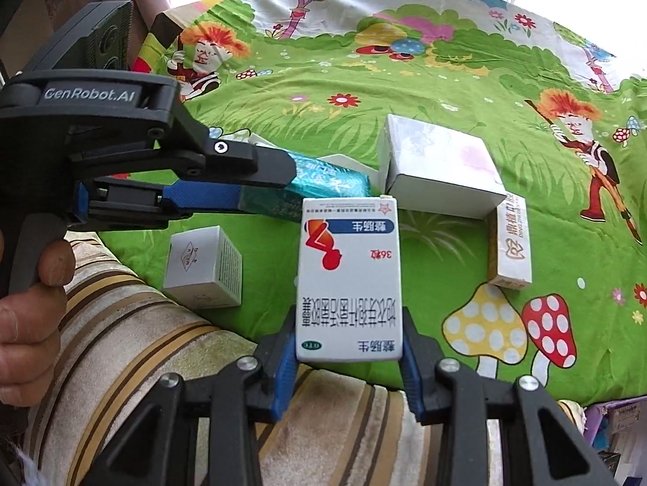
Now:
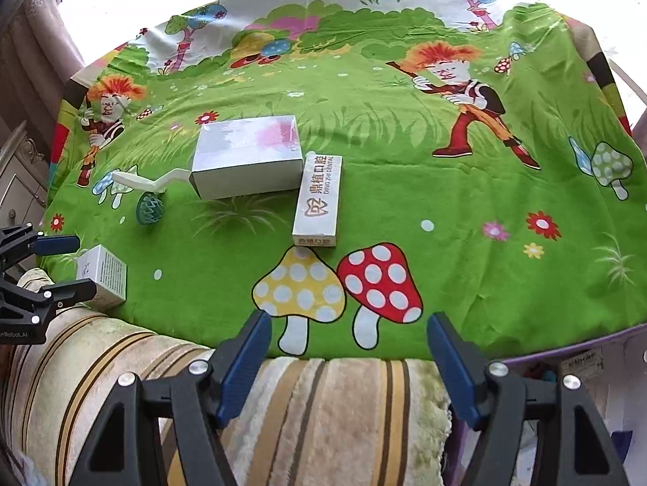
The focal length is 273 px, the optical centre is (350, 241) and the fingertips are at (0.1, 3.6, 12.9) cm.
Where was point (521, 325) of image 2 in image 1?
[625, 377]
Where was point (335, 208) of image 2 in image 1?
[529, 254]
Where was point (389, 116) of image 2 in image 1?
[543, 163]
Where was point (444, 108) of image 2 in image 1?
[580, 167]
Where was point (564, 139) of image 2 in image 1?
out of view
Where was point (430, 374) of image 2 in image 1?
[578, 413]
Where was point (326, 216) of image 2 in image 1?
[524, 261]
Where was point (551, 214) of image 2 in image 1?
out of view
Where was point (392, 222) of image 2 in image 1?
[558, 275]
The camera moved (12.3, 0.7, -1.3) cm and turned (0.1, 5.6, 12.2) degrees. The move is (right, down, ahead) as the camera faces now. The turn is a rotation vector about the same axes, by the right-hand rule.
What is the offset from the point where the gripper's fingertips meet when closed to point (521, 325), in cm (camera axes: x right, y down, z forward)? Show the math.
In image 1: (625, 377)
Lens distortion: too large to triangulate
Estimated depth ≈ 14.8 cm
Right of the camera ≈ 11.3 cm
Down from the camera ≈ 5.6 cm
Offset = (right, down, depth) - fingertips = (11.3, 5.6, 14.8) - (0.1, 3.6, 12.9) = (11.2, 2.0, 1.9) cm
Would closing now pinch that exact spot? no
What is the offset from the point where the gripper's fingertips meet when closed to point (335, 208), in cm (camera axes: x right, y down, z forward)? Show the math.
In image 1: (529, 254)
Lens distortion: too large to triangulate
Estimated depth ≈ 19.2 cm
Right of the camera = (x - centre x) × depth / focal length = (335 - 350) × 19.2 / 273 = -1.1 cm
Down from the camera = (y - centre y) × depth / focal length = (208 - 241) × 19.2 / 273 = -2.3 cm
Offset = (right, down, depth) - fingertips = (-1.1, -2.3, 19.2) - (0.1, 3.6, 12.9) = (-1.2, -5.9, 6.3) cm
Would closing now pinch that exact spot? no
